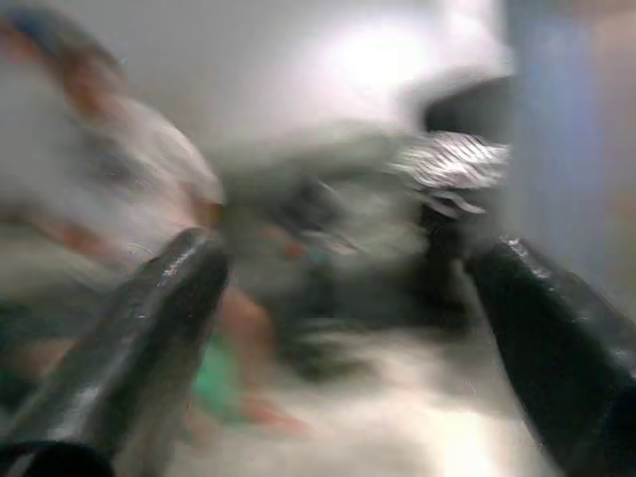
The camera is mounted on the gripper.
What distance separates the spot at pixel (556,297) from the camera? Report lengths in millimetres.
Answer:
72 mm.
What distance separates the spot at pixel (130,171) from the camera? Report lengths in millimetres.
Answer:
983 mm.
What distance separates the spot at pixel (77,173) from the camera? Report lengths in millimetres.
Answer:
980 mm.
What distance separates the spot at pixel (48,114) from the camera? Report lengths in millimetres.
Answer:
963 mm.
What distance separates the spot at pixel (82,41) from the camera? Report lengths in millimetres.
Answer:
954 mm.
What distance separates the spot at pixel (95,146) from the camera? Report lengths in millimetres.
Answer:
974 mm.
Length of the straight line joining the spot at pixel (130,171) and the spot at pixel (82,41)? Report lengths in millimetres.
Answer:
321 mm.
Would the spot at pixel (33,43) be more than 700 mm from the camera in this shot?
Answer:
Yes.
